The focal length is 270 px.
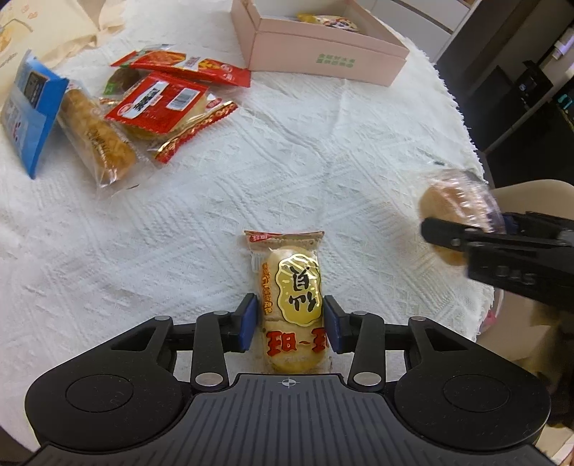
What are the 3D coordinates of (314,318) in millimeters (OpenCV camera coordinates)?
(14, 41, 128)

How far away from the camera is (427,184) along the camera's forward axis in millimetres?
251

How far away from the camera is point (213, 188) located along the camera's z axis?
0.189 m

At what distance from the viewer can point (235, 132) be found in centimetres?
21.5

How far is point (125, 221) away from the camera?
162mm

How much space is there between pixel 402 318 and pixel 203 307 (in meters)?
0.143

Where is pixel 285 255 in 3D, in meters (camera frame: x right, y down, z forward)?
(-0.001, 0.010, 0.140)

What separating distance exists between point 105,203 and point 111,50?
247 millimetres

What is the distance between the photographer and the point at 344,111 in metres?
0.261

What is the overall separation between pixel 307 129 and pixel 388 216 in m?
0.107

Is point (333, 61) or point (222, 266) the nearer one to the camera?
point (222, 266)

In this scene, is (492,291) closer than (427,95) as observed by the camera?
Yes

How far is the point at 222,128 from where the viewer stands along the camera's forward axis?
0.213m

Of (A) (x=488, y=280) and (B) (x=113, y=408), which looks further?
(A) (x=488, y=280)

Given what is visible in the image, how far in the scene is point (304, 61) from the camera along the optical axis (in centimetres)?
25.6

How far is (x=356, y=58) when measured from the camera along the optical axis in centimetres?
26.2

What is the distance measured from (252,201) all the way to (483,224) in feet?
0.548

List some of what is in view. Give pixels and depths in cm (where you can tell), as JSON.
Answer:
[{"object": "blue box", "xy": [28, 107]}, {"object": "yellow rice-cracker packet", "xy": [290, 297], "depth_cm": 13.2}, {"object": "brown wrapped roll", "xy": [96, 140], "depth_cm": 14.7}]
